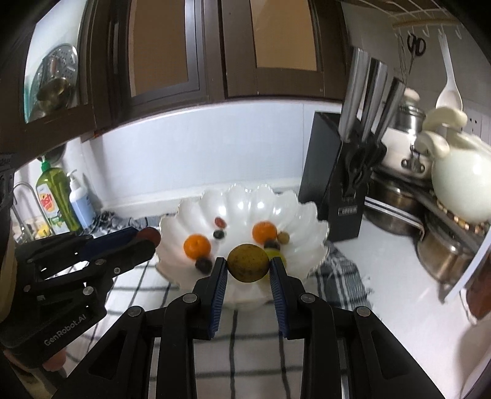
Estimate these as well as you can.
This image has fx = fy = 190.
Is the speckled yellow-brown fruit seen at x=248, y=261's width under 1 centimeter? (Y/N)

N

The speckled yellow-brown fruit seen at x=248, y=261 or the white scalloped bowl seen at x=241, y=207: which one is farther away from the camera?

the white scalloped bowl

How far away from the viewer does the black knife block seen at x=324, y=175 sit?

29 centimeters or so.

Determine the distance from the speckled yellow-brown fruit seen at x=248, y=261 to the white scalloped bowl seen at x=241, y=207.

Approximately 29 centimeters.

